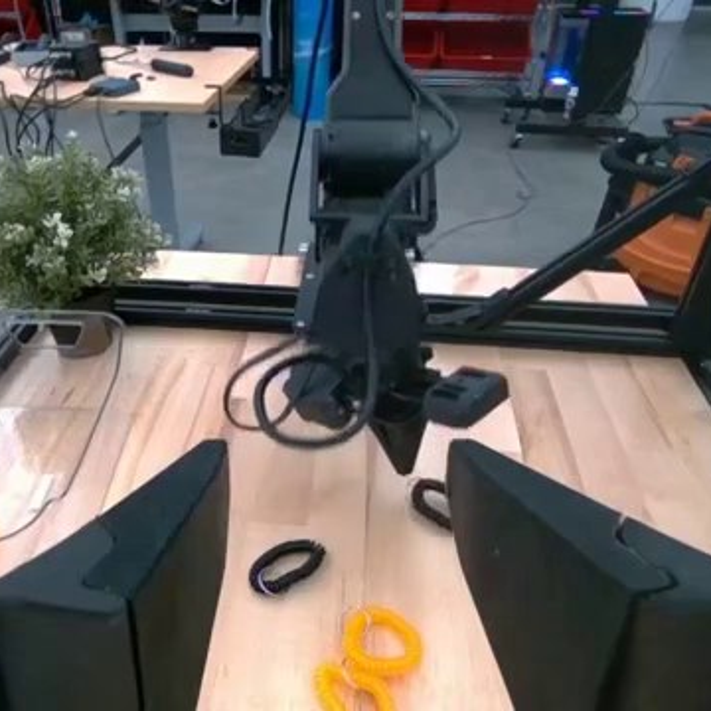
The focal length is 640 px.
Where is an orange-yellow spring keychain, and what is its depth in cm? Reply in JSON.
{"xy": [364, 670], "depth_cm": 41.4}
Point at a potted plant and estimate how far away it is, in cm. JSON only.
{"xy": [66, 243], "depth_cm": 57.6}
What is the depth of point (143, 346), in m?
0.718
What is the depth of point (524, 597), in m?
0.080
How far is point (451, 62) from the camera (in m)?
4.058
